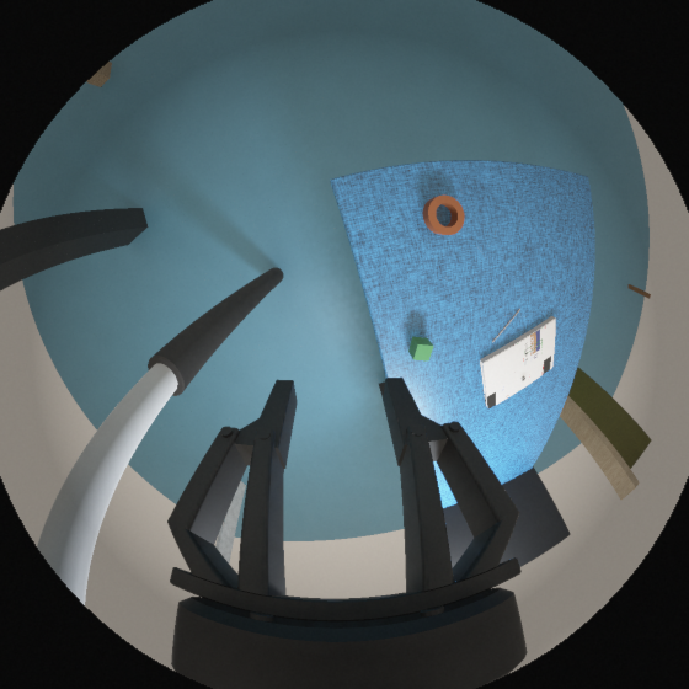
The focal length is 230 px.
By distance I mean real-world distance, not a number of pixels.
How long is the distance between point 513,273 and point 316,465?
216.4 centimetres

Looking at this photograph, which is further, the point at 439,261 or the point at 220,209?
the point at 220,209

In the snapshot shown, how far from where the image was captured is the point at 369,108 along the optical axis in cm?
74.3

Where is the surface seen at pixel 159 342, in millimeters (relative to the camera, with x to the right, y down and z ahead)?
(-1359, -14, 1300)

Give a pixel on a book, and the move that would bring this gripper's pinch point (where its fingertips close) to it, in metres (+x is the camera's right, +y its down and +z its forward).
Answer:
(518,363), offset (0.343, 0.015, 0.250)

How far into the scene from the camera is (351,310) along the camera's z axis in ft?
4.204

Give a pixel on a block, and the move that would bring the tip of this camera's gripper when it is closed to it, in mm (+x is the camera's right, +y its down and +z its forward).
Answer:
(421, 348), offset (112, -17, 206)

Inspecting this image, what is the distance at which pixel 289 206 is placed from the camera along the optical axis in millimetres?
999

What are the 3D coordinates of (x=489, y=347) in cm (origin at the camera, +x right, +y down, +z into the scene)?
(25.6, 0.5, 35.0)

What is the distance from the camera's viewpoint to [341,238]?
3.588ft

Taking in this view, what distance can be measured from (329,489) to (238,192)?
2.754 meters

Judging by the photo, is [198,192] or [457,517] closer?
[457,517]

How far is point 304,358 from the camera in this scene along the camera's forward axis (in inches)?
55.53

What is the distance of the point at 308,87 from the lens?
2.150 feet

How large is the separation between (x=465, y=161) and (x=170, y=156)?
1.577 m

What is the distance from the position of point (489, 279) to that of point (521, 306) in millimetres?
97

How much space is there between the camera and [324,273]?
1177mm

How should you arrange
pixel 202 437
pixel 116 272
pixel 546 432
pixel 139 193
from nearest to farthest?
pixel 546 432 → pixel 139 193 → pixel 116 272 → pixel 202 437

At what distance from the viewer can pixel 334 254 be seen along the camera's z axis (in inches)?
44.54
